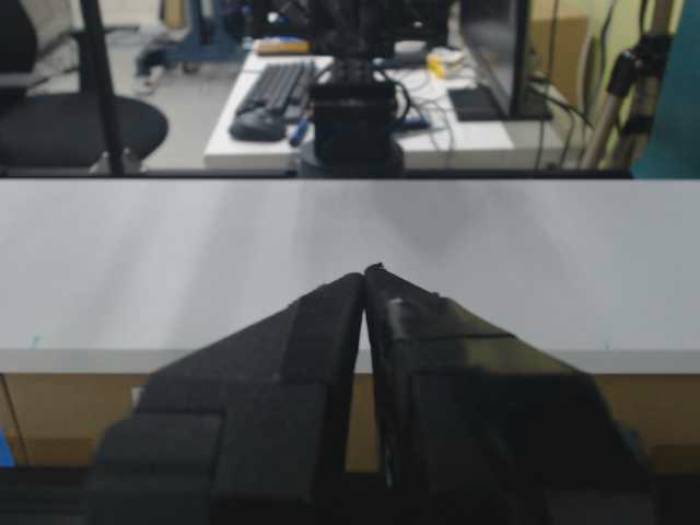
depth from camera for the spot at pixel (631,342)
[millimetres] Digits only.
377
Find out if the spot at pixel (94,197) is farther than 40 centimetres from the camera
yes
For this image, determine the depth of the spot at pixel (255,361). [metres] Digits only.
0.096
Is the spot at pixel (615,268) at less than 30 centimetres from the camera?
no
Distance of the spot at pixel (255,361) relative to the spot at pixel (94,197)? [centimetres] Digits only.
50.6
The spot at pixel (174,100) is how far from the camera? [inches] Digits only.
114.0
